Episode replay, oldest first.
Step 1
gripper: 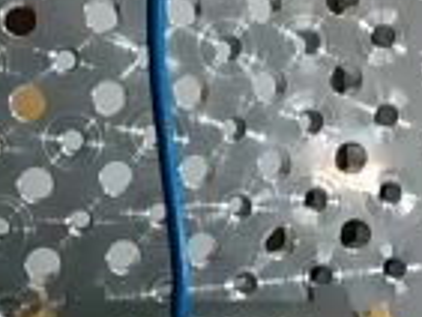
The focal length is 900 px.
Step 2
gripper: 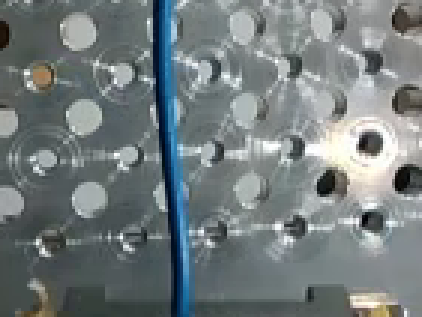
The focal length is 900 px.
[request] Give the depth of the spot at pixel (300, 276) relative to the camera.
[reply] Close to 22.5 cm.
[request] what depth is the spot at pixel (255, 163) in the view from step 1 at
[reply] Depth: 22.8 cm.
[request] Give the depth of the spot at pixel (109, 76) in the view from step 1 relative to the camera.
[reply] Its depth is about 22.1 cm.
